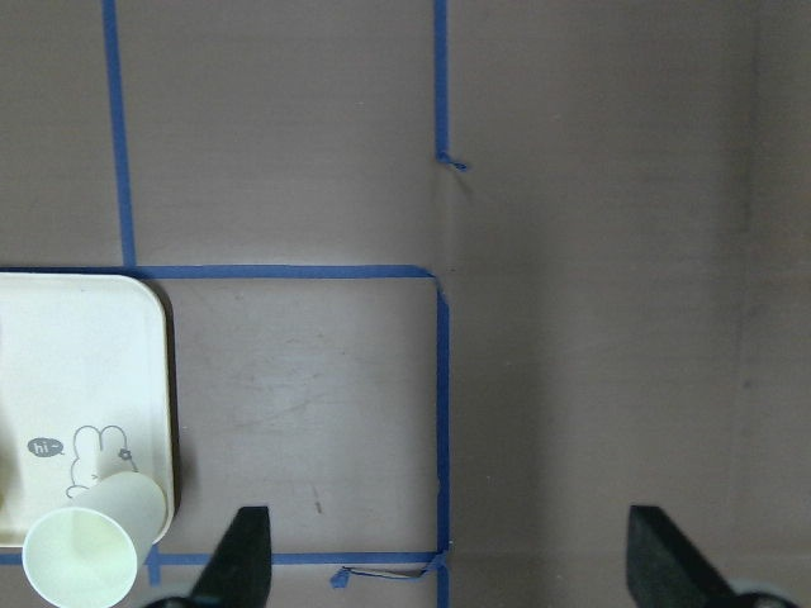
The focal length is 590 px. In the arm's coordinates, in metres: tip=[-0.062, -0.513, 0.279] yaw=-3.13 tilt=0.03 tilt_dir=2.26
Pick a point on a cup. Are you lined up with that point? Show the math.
Cup: pixel (85, 550)
Spot straight below the gripper: (421, 331)
Offset right in the picture ≈ -0.230 m
Offset up in the picture ≈ -0.130 m
Picture right, in the arm's axes = (cos(yaw), sin(yaw)) = (cos(-3.13), sin(-3.13)) = (-1.000, -0.012)
Picture up, in the arm's axes = (-sin(yaw), cos(yaw)) = (0.012, -1.000)
Move = offset right × picture right + offset up × picture up = -0.230 × (-1.000, -0.012) + (-0.130) × (0.012, -1.000) = (0.228, 0.133) m
Goal = tip + move = (-0.062, -0.513) + (0.228, 0.133) = (0.166, -0.380) m
Length of the move = √(0.228² + 0.133²) = 0.264 m
Lined up (within 0.02 m)? 0.264 ≥ 0.02, so no
